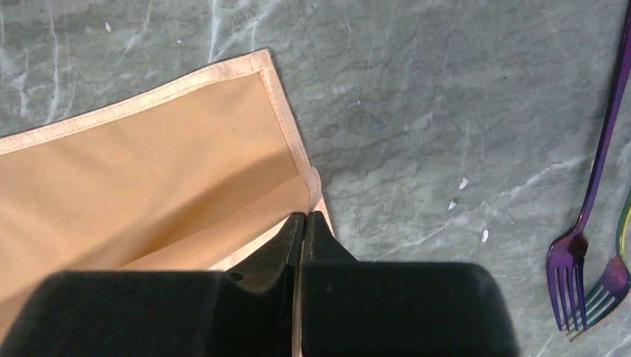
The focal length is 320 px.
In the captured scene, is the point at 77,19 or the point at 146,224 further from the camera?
the point at 146,224

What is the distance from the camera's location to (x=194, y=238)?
0.189 meters

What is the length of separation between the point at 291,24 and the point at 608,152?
7.57 inches

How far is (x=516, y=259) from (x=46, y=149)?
28.5 cm

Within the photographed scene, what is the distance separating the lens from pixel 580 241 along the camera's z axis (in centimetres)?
20.0

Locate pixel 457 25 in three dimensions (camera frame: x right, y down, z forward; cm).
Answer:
(6.9, -7.7, 16.2)

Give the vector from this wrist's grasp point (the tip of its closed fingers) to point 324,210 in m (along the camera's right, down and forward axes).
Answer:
(0.007, 0.001, 0.041)

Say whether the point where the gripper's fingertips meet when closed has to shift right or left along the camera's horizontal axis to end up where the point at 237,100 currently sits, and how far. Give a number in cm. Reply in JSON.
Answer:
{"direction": "left", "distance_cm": 3.8}

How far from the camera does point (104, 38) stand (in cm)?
15.9

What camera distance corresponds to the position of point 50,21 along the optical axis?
6.15 inches

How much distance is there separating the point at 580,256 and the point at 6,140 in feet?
1.126

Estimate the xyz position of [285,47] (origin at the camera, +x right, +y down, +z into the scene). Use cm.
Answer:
(-1.8, -6.5, 16.3)

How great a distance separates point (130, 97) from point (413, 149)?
15.5cm

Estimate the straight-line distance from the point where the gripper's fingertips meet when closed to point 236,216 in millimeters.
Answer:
56

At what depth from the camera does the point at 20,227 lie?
18.8 cm

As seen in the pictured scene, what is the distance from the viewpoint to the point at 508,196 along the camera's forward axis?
0.191m

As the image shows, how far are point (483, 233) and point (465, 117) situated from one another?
0.244 feet

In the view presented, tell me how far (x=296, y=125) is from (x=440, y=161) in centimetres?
8.4

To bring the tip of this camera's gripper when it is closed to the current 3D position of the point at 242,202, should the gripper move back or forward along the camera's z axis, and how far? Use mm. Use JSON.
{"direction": "forward", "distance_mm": 38}

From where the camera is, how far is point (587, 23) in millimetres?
163

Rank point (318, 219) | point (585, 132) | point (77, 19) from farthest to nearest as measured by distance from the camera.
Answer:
point (585, 132) → point (77, 19) → point (318, 219)

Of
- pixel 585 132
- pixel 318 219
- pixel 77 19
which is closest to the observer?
pixel 318 219

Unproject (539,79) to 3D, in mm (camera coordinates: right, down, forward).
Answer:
(117, -52, 171)

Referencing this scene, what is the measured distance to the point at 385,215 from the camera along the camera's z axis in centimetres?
19.3

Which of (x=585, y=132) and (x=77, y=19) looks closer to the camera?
(x=77, y=19)

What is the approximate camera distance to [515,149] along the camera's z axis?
0.182m

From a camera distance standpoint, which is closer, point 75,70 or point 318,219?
point 318,219
